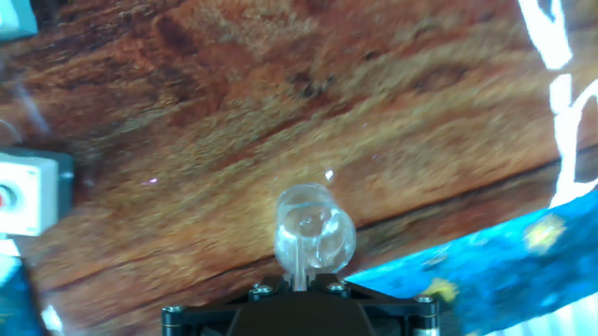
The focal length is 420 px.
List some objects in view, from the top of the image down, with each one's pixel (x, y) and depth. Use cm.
white emergency stop box: [35, 186], 43.0 cm
blue patterned cloth: [509, 273], 60.0 cm
blue patterned cloth: [19, 315], 54.8 cm

